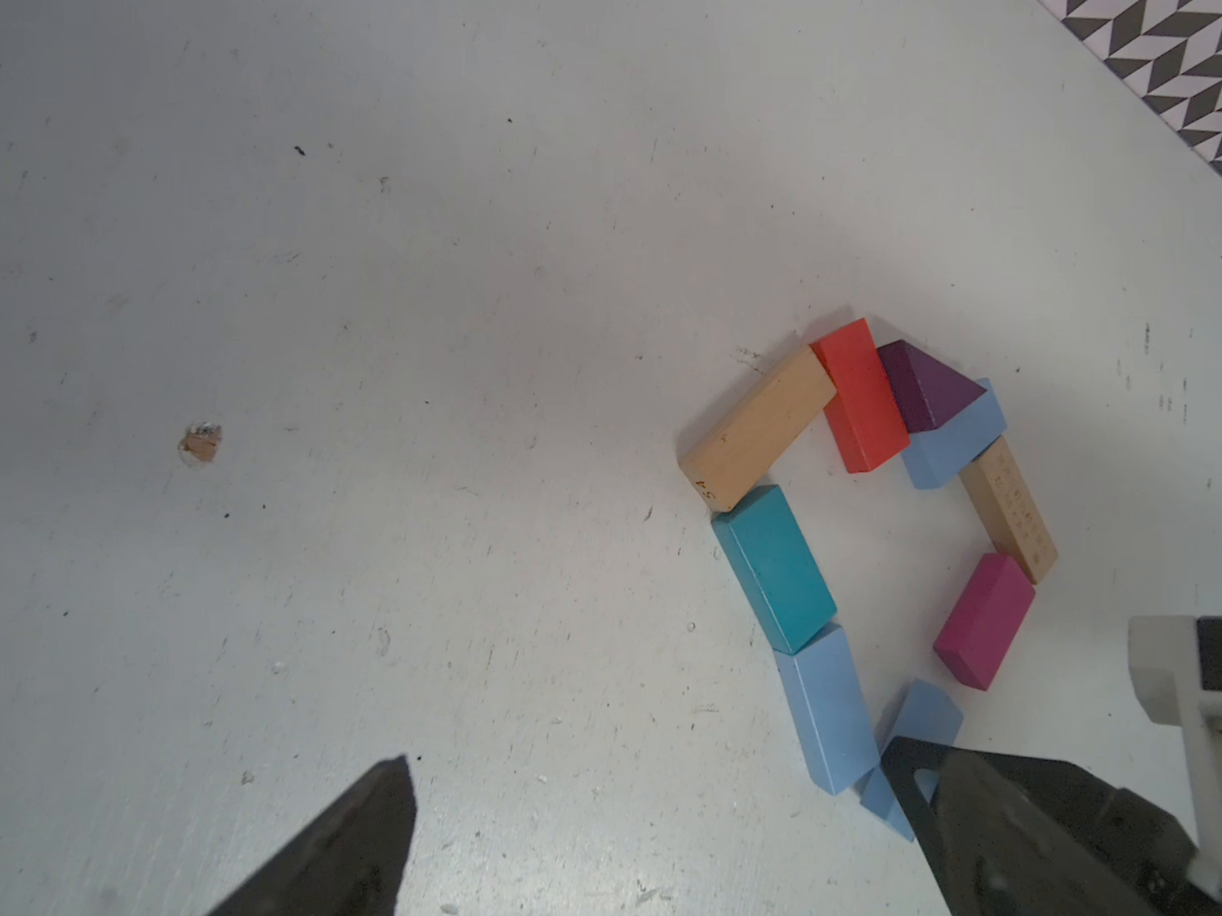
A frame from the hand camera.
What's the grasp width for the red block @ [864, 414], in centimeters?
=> My estimate is 3.3 centimeters.
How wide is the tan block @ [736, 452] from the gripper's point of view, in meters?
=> Looks like 0.028 meters.
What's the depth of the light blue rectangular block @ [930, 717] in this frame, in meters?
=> Around 0.262 meters.
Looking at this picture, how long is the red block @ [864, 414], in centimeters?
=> It comes to about 6.1 centimeters.
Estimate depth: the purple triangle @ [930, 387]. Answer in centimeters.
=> Looks like 25.5 centimeters.
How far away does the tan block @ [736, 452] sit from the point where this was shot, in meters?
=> Estimated at 0.229 meters.
